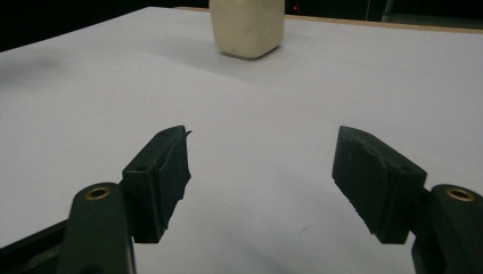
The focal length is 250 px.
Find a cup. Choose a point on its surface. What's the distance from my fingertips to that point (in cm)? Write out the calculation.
Where the fingertips would meet: pixel (260, 151), depth ≈ 11.2 cm
Cup: pixel (246, 26), depth ≈ 29.9 cm
Ahead = object depth - fingertip depth = 29.9 - 11.2 = 18.7 cm
Right of the fingertips ≈ -0.2 cm
Down from the fingertips ≈ -13.9 cm
Straight-line distance = sqrt(ahead^2 + right^2 + down^2) = sqrt(18.7^2 + (-0.2)^2 + (-13.9)^2) = 23.3 cm
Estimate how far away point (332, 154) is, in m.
0.186
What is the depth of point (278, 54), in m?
0.341
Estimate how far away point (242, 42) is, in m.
0.314
